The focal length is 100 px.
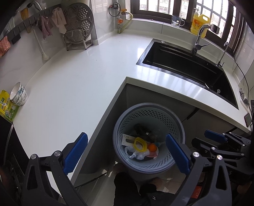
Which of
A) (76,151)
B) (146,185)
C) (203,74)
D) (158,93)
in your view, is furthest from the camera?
(146,185)

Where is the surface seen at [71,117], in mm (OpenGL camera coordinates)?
(-180, -35, -279)

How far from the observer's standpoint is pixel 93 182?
0.435 metres

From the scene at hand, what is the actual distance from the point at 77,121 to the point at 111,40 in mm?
619

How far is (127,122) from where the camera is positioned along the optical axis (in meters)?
0.413

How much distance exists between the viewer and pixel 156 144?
17.62 inches

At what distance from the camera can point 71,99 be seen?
316mm

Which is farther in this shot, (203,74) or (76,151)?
(203,74)

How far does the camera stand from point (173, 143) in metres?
0.088

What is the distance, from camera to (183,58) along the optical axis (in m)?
0.587

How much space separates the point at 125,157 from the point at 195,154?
10.97 inches

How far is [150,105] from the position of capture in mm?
375

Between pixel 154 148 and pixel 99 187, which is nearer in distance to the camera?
pixel 154 148

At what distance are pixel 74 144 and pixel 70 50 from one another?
0.776 metres

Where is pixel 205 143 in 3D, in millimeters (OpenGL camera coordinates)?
(129, -62, -110)

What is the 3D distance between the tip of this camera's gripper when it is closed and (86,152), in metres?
0.183

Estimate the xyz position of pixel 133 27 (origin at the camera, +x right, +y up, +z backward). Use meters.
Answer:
(0.056, 0.684, -0.632)

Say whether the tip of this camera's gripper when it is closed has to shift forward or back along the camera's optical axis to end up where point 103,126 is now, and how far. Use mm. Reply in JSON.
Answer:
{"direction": "forward", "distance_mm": 195}

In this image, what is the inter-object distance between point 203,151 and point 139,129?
1.286 ft

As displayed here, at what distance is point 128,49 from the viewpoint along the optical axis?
1.621ft

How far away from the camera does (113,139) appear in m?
0.308

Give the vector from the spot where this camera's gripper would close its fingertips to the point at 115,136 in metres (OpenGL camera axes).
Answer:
(-0.037, -0.066, -0.183)

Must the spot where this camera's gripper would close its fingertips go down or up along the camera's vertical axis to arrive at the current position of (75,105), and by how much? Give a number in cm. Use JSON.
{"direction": "up", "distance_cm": 3.6}

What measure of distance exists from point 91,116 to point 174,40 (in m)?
0.811

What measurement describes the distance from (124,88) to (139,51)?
0.252 metres

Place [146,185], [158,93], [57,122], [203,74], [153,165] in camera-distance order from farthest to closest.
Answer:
[146,185] → [203,74] → [158,93] → [153,165] → [57,122]

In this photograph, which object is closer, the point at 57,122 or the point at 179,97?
the point at 57,122
